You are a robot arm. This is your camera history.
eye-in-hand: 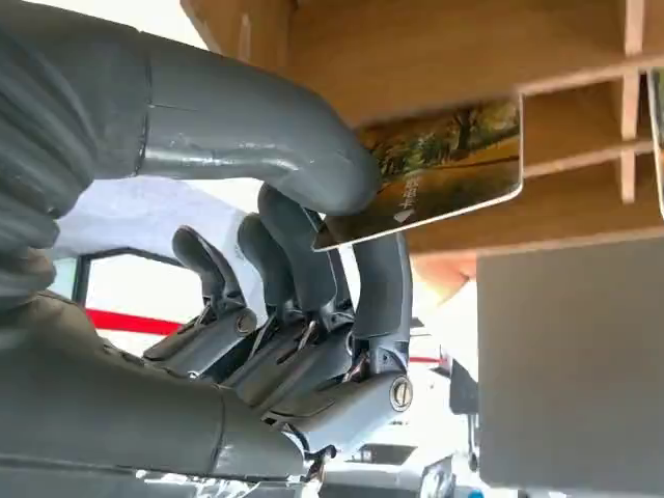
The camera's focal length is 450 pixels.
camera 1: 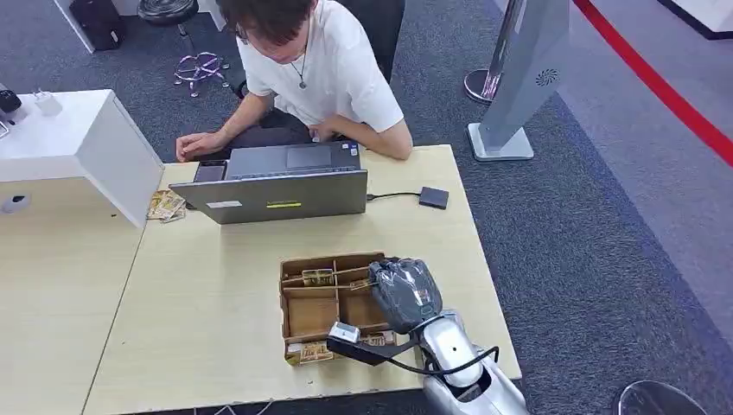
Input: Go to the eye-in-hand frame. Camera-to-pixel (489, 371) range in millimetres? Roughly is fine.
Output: 266 millimeters.
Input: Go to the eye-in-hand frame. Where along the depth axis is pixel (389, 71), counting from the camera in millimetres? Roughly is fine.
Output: 133 millimeters.
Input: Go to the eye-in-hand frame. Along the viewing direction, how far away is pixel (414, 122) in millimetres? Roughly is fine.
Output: 126 millimeters.
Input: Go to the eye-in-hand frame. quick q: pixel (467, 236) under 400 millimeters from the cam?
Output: Yes.
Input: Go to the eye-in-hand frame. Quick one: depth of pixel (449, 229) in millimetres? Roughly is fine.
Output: 176 millimeters.
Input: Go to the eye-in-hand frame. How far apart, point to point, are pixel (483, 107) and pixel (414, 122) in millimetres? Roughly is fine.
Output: 20 millimeters.
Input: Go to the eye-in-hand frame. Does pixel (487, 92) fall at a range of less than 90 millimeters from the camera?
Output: No.
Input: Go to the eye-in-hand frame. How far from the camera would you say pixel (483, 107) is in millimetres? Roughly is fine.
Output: 116 millimeters.
